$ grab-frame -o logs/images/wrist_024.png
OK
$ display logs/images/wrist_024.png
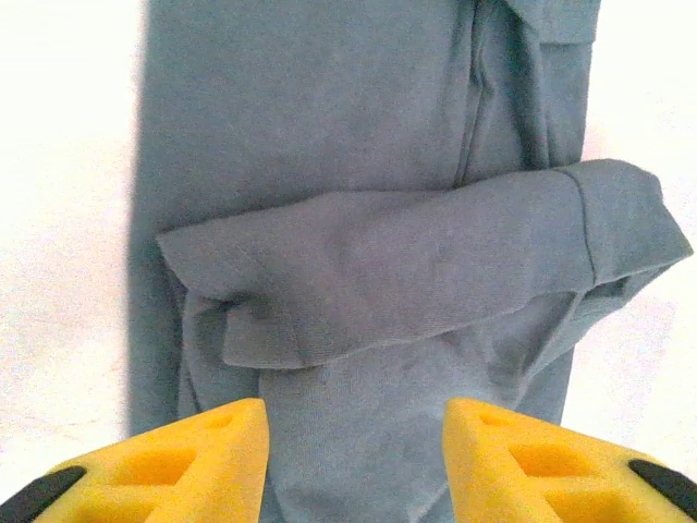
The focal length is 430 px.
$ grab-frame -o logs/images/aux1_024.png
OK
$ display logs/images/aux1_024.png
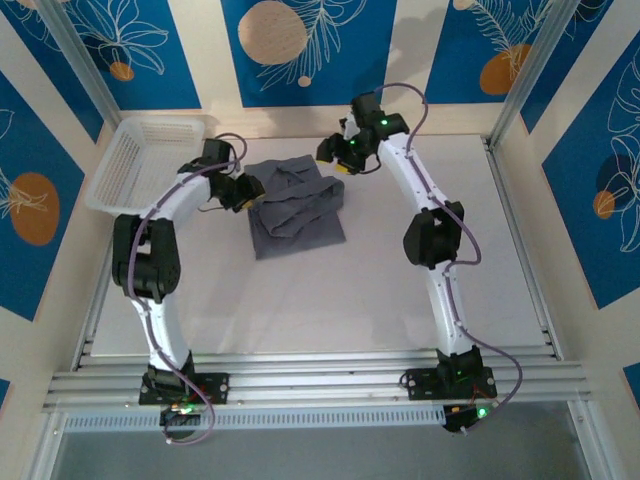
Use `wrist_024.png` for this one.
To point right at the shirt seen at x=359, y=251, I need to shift 0.2 centimeters right and 1.3 centimeters up.
